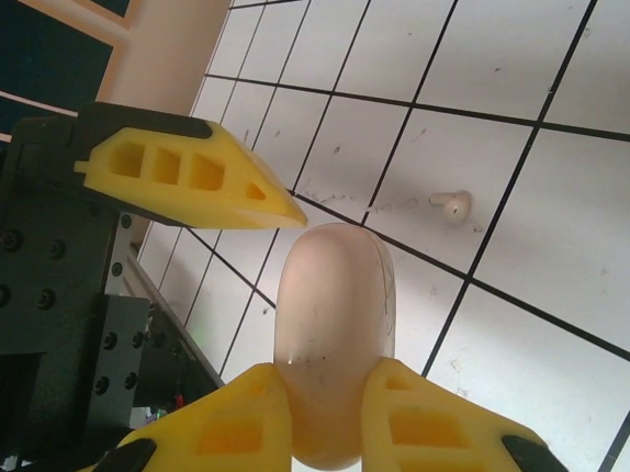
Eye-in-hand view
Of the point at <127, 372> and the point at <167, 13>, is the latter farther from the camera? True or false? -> true
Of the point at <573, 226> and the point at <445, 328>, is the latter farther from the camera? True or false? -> true
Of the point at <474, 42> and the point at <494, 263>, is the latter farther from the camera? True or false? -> false
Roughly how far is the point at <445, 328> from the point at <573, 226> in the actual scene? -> 94 mm
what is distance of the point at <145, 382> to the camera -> 436 mm
